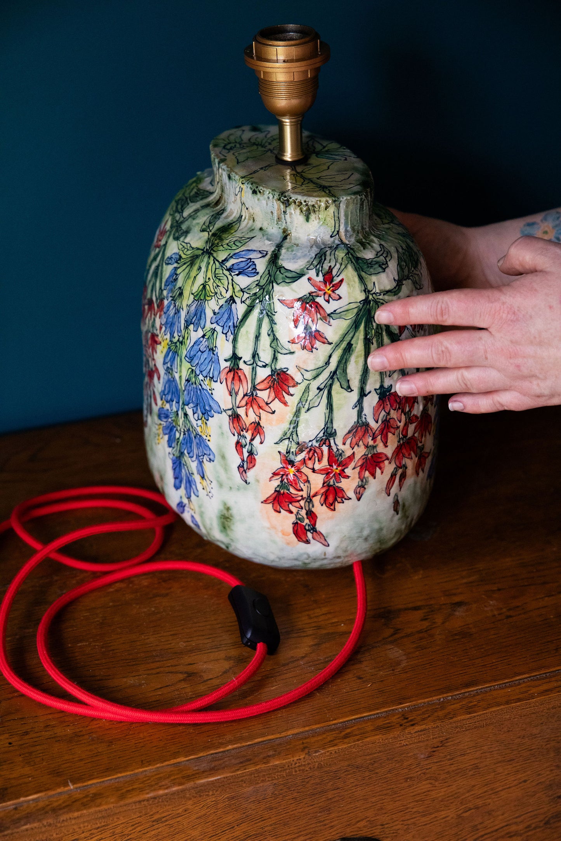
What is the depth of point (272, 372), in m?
0.599
